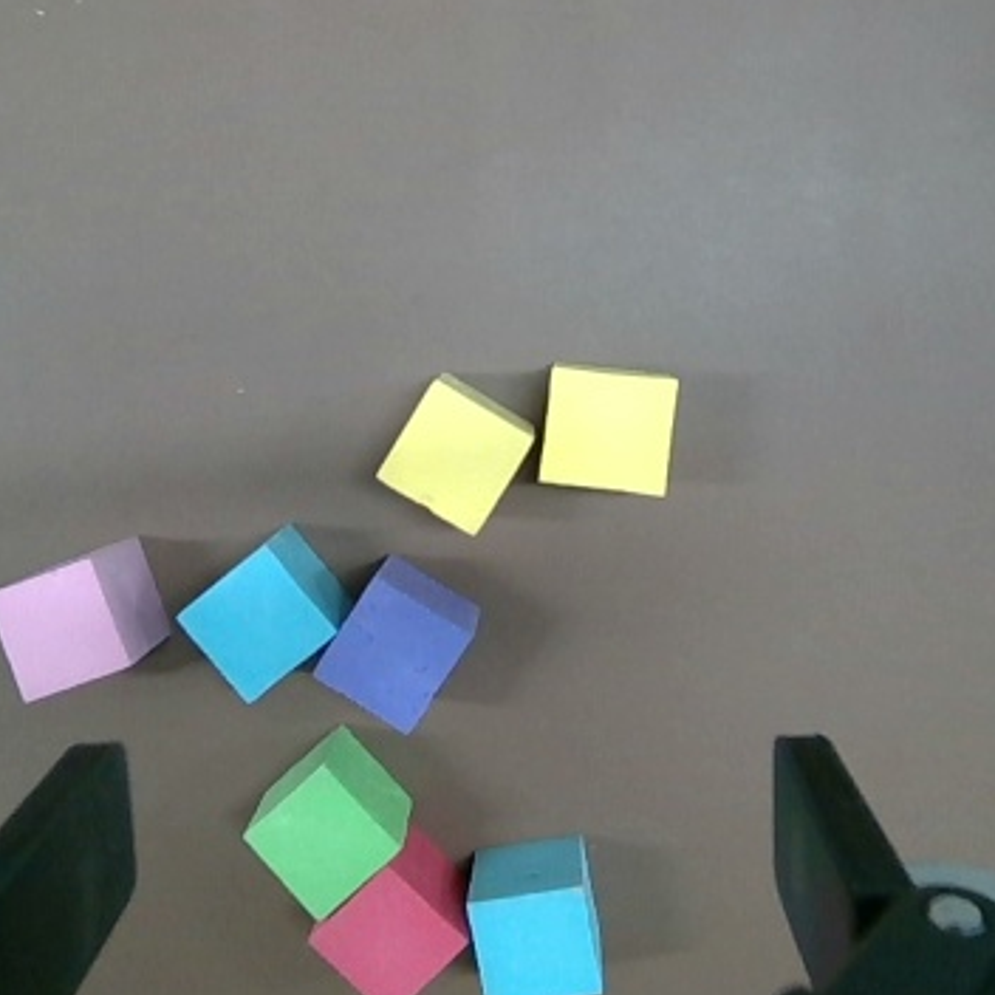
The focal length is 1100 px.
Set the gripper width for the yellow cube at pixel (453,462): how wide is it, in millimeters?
about 58 millimeters
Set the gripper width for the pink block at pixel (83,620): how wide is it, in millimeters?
about 57 millimeters
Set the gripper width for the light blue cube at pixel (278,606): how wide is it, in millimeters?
about 75 millimeters
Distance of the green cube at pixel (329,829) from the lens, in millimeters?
about 560 millimeters
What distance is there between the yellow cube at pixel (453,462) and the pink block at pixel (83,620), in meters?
about 0.204 meters
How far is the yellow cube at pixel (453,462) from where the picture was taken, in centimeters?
about 55.0 centimeters
